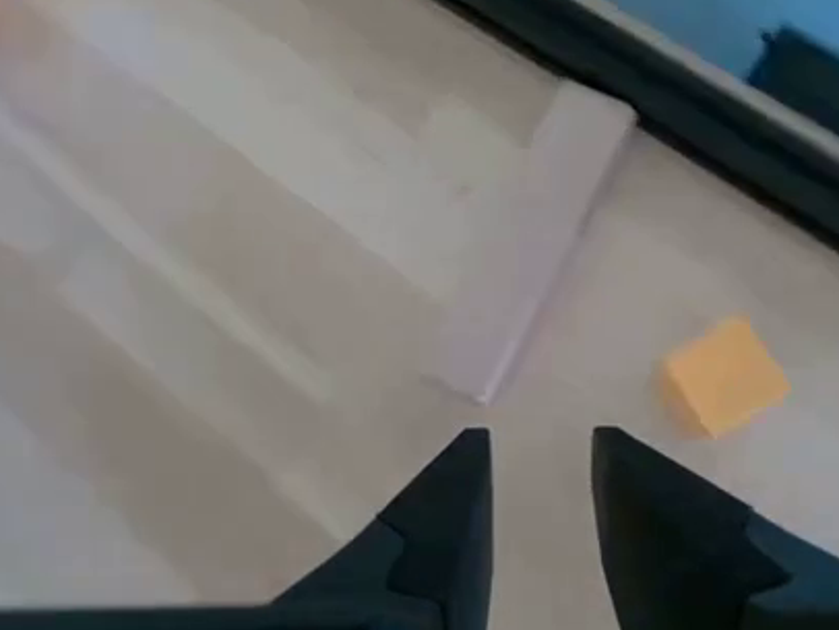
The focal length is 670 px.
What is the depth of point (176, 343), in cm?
27.4
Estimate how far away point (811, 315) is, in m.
0.24
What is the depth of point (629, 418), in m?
0.24
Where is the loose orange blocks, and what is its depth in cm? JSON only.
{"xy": [726, 374], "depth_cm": 21.2}
